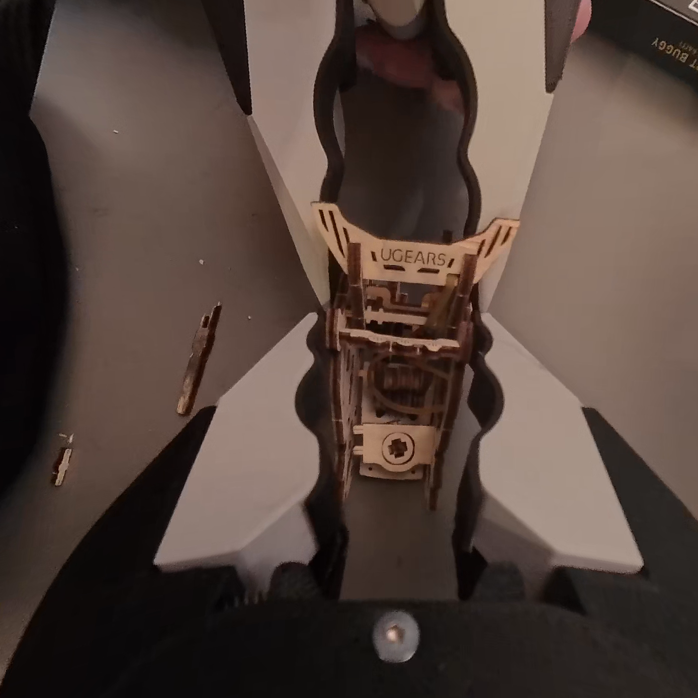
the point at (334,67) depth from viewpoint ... 118 millimetres
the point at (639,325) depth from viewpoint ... 153 millimetres
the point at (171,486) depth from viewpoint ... 77 millimetres
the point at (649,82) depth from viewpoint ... 169 millimetres
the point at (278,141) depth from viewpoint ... 122 millimetres
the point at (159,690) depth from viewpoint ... 47 millimetres
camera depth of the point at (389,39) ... 147 millimetres
